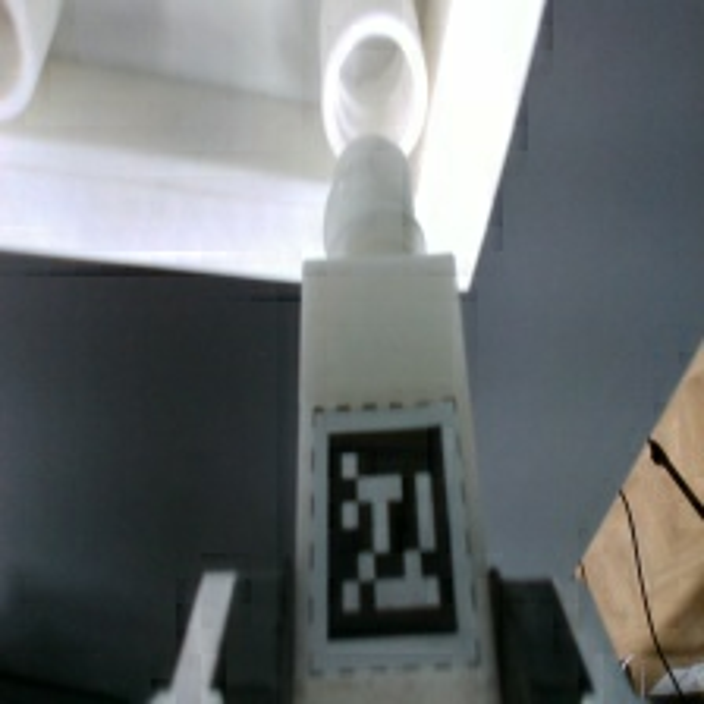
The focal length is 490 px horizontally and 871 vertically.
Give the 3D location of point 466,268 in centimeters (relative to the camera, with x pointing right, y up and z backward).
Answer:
(4.2, 1.7, -19.0)

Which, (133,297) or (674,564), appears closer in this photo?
(133,297)

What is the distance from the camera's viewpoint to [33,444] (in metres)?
0.258

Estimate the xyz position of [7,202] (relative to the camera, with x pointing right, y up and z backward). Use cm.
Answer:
(-11.4, 2.6, -16.3)

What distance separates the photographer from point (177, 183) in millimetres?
164

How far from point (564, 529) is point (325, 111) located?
26.2 centimetres

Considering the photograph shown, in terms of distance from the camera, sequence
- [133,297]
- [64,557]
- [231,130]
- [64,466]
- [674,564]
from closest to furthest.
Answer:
[231,130] → [133,297] → [64,466] → [64,557] → [674,564]

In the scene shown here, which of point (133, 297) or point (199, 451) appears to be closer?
point (133, 297)

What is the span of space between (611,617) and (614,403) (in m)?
1.753

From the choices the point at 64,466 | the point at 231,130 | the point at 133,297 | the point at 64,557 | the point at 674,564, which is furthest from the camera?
the point at 674,564

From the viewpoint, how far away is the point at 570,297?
24.3cm

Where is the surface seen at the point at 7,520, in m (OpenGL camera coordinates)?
(-0.200, -0.056, -0.285)

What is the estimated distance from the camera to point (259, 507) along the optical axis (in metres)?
0.300

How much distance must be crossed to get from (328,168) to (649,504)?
63.23 inches

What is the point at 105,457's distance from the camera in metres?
0.267

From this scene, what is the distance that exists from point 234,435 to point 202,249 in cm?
10.5

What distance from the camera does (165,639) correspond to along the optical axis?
363 mm

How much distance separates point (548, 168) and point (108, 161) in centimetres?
16.7

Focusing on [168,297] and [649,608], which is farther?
[649,608]

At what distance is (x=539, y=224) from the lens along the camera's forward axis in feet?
0.727

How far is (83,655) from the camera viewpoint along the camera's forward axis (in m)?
0.362

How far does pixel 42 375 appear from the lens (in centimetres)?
23.7

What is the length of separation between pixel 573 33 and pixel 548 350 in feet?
0.332
